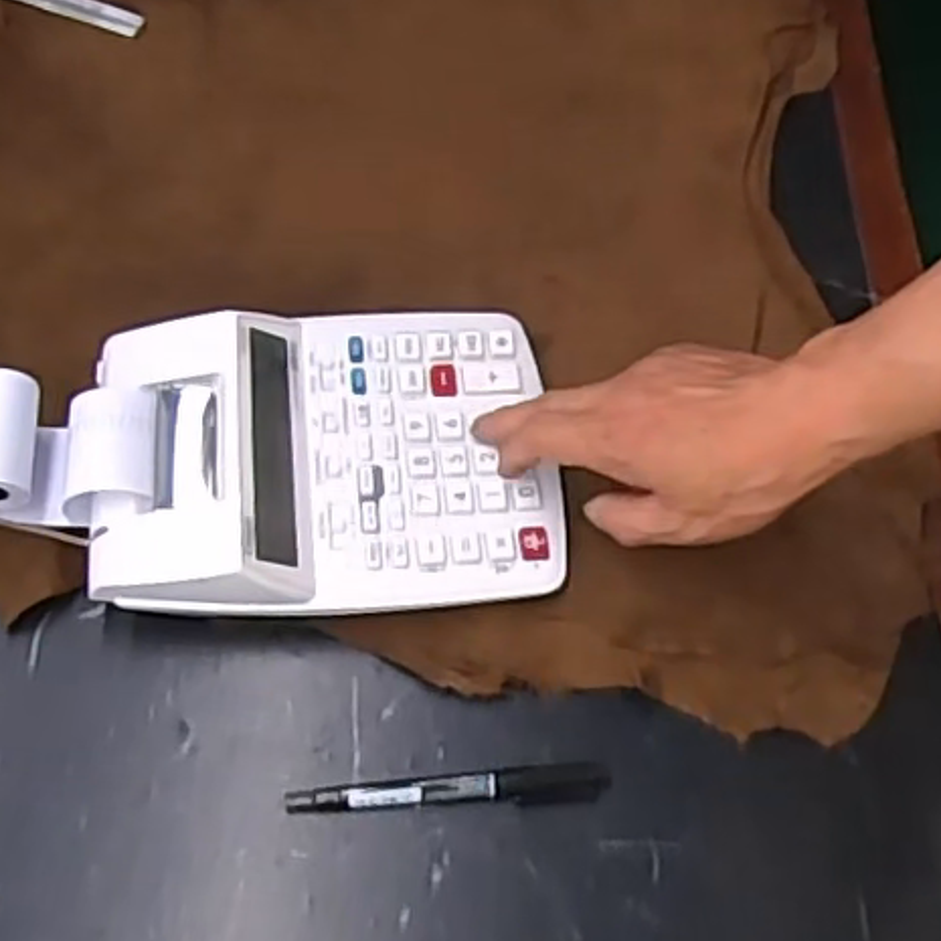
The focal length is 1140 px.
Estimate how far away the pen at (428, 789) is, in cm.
50.0
